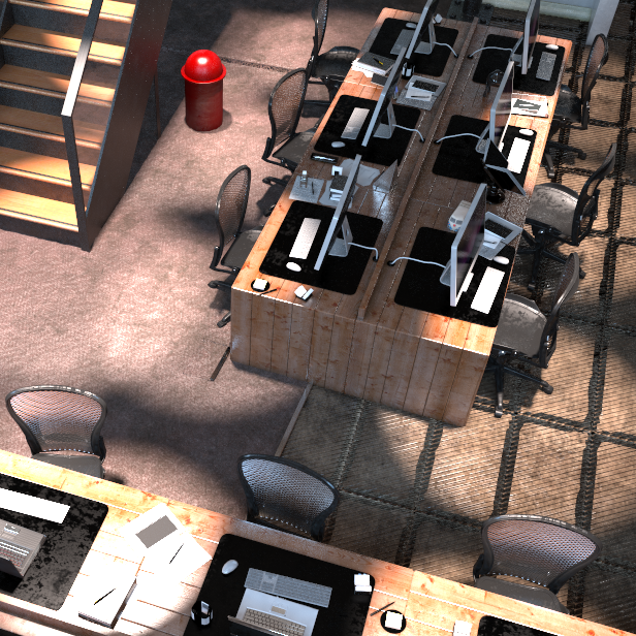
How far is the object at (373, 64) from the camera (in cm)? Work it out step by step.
Opposite edges: (354, 60), (389, 71)
Physical size ≈ 31.6 cm
Apparent size = √((389 − 354)² + (71 − 60)²) = 37 px
Focal length ≈ 920 px
Depth = focal length × physical size / apparent size = 920 × 31.6 / 37 = 785.7 cm
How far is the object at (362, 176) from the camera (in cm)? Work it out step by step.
Opposite edges: (340, 165), (375, 178)
Physical size ≈ 28.7 cm
Apparent size = √((375 − 340)² + (178 − 165)²) = 37 px
Depth = focal length × physical size / apparent size = 920 × 28.7 / 37 = 713.6 cm
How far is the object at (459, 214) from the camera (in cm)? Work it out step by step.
Opposite edges: (466, 200), (450, 231)
Physical size ≈ 24.4 cm
Apparent size = √((466 − 450)² + (231 − 200)²) = 35 px
Depth = focal length × physical size / apparent size = 920 × 24.4 / 35 = 641.4 cm
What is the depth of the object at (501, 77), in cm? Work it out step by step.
Opposite edges: (484, 94), (519, 63)
Physical size ≈ 39.0 cm
Apparent size = √((519 − 484)² + (94 − 63)²) = 47 px
Depth = focal length × physical size / apparent size = 920 × 39.0 / 47 = 763.4 cm
